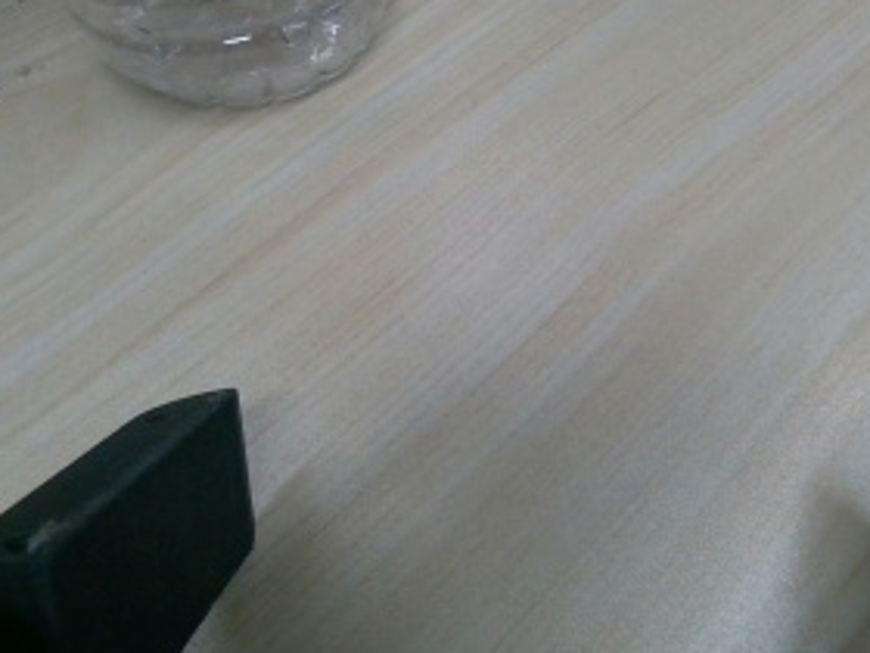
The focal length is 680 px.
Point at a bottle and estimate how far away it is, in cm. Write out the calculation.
Pixel: (222, 48)
Endpoints: (100, 49), (361, 49)
Size in pixels = 361 − 100 = 261 px
Real size ≈ 4.8 cm
Depth = focal length × real size / size in pixels = 680 × 4.8 / 261 = 12.5 cm
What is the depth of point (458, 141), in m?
0.132
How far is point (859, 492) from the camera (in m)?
0.100
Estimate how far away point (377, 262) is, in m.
0.119
